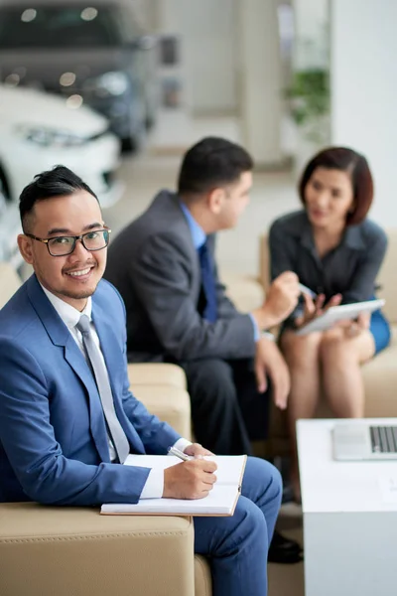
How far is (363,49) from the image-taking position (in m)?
5.14

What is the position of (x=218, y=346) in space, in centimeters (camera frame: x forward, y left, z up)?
(332, -7, -16)

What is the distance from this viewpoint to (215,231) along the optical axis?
355cm

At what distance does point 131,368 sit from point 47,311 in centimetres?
103

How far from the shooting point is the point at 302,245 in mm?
3719

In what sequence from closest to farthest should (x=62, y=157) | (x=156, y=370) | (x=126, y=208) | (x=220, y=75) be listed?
1. (x=156, y=370)
2. (x=62, y=157)
3. (x=126, y=208)
4. (x=220, y=75)

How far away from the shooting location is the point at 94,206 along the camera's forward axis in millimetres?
2225

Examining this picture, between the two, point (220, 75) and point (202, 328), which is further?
point (220, 75)

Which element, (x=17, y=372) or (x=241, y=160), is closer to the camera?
(x=17, y=372)

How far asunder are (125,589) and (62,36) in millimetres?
8003

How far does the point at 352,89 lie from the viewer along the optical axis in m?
5.18

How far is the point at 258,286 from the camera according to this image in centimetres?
436

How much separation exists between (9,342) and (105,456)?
0.39m

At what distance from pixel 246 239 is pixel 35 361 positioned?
5.18 meters

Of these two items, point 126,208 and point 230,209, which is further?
point 126,208

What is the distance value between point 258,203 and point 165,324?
5146 mm

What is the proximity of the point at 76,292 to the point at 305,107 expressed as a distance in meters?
6.34

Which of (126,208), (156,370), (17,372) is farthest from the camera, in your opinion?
(126,208)

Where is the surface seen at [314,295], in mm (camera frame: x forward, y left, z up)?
(3734, -422, 9)

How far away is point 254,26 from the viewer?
9.33m

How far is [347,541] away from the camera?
8.14 feet

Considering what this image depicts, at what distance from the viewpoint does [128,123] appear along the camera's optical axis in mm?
9117

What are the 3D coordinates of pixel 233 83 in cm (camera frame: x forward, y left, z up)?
(1515, -52, 317)
